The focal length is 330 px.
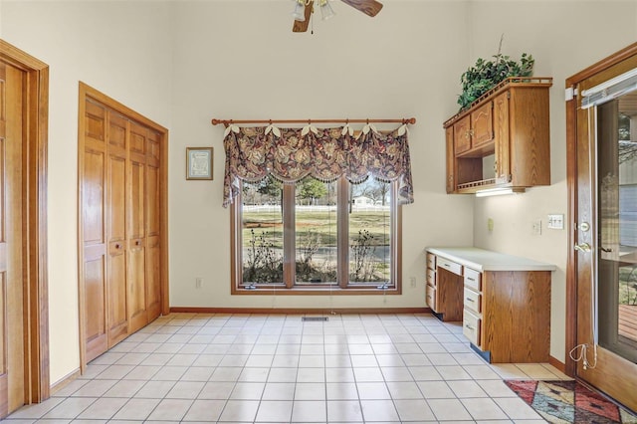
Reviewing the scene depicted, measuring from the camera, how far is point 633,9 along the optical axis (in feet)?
6.51

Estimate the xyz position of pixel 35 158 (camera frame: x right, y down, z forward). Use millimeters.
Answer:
(-1811, -340, 2139)

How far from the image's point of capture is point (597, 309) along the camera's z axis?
2.28 metres

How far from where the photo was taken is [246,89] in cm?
404

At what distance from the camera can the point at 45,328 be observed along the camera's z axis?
2176mm

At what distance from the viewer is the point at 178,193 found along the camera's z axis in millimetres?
4051

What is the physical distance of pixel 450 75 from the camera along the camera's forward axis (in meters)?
4.02

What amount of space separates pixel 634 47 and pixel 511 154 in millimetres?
949

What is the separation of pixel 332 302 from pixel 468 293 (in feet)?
5.34

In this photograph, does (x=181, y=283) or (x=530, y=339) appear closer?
(x=530, y=339)

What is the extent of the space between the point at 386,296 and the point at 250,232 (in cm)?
185

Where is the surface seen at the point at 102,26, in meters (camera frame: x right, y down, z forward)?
(-1.79, -1.54, 2.77)

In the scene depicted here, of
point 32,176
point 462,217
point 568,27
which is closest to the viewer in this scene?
point 32,176

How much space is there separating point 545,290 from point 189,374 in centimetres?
290

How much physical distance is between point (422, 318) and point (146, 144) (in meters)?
3.65

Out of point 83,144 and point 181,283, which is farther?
point 181,283

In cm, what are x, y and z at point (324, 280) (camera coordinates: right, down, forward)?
(8, 85, 419)

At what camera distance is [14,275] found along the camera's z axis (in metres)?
2.05

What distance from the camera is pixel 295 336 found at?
130 inches

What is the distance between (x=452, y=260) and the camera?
10.9ft

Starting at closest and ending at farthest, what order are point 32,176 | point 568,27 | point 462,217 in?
point 32,176 → point 568,27 → point 462,217

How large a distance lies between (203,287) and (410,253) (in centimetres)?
255
